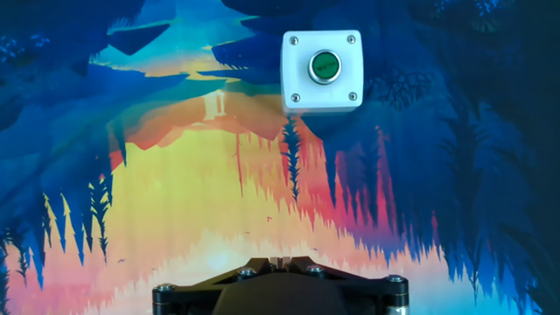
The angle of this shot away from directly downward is 3°.
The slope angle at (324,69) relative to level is 5°.
